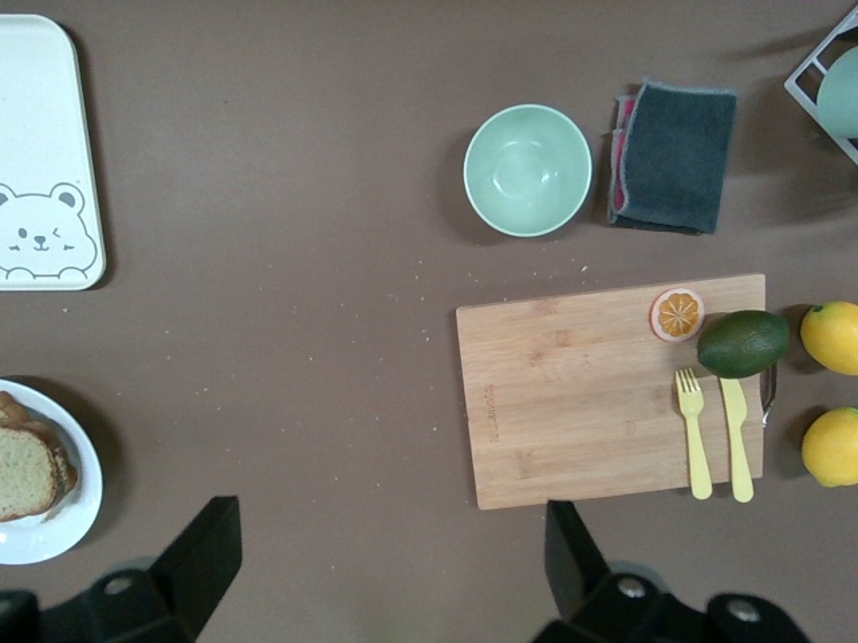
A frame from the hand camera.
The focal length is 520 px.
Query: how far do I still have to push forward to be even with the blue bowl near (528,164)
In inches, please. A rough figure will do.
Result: 15 inches
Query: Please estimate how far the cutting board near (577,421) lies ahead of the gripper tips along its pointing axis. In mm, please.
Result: 403 millimetres
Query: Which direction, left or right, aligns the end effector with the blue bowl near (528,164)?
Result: Right
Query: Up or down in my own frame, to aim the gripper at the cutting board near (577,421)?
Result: Down
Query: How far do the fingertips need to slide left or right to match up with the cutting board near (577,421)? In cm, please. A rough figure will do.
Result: Right: 18 centimetres
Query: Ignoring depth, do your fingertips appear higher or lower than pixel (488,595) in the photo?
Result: Higher
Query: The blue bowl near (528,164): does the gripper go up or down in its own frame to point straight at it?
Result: Up
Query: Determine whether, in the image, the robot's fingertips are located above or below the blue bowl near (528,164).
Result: Below
